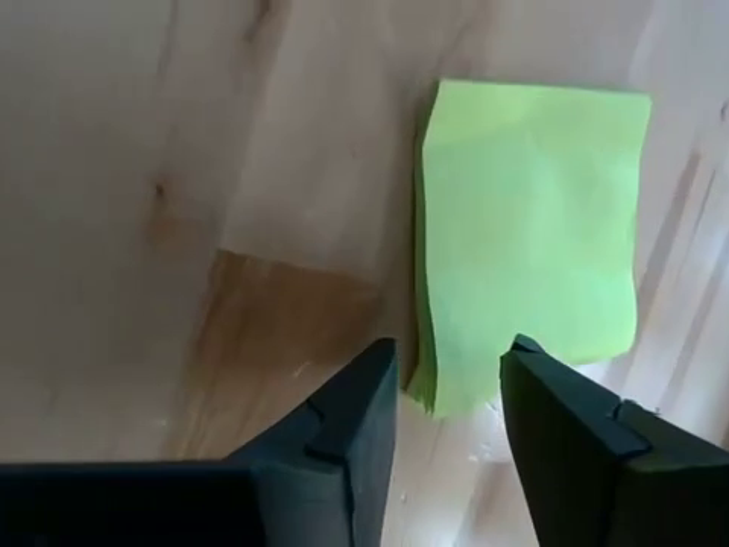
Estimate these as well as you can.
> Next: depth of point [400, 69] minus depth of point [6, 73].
approx. 2.6 cm
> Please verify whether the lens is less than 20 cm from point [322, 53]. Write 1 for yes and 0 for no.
1
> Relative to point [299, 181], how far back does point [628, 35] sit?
approx. 2.9 cm
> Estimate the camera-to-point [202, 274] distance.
approx. 9.0 cm
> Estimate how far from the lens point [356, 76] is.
approx. 9.4 cm
